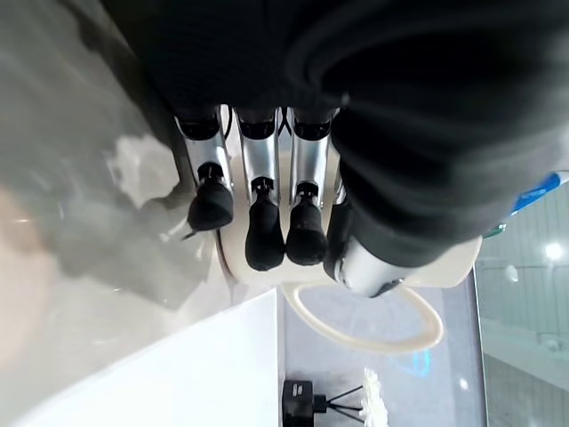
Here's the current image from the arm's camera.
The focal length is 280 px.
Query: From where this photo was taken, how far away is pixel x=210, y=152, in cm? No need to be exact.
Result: Roughly 11 centimetres.
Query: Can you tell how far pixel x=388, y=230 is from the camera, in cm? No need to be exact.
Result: Estimated at 8 centimetres.
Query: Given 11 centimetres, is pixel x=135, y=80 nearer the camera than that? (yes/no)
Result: yes
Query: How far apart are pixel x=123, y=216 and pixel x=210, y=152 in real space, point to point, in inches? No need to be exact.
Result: About 2 inches.
